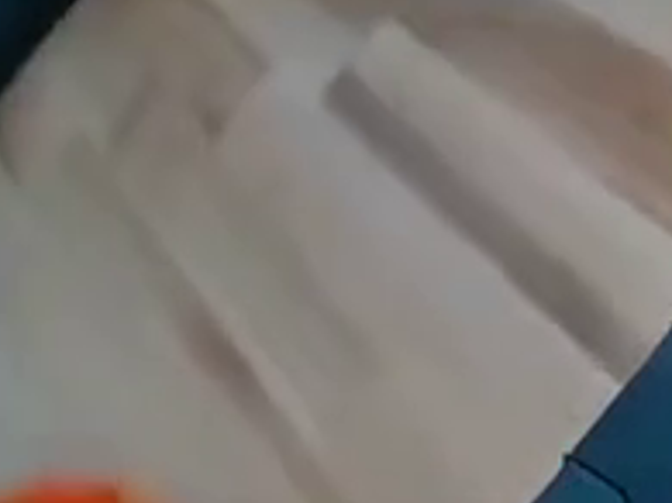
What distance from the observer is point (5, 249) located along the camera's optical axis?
1.919ft

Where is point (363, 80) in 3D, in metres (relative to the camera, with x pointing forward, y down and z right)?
(0.455, -0.068, 0.012)

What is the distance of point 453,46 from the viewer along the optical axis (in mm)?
426

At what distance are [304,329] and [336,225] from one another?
4.0 cm

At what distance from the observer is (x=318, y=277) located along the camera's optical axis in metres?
0.428

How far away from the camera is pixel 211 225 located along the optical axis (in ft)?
1.589

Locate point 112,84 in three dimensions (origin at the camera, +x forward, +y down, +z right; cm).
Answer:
(58.3, -8.2, -10.3)

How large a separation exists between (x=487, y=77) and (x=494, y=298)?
0.293ft

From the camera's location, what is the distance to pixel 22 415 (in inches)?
20.54

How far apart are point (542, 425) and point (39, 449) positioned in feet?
0.799

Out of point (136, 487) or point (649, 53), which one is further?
point (136, 487)

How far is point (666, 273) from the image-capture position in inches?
12.76

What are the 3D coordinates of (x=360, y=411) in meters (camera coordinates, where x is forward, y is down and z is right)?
(0.389, 0.053, 0.010)

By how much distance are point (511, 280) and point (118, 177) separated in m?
0.239

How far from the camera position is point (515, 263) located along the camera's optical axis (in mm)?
366

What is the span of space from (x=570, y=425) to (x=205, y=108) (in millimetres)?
256

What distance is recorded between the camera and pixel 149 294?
49.4 centimetres

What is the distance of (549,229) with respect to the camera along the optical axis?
1.185 ft

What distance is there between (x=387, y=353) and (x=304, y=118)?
0.402 ft

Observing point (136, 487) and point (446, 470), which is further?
point (136, 487)
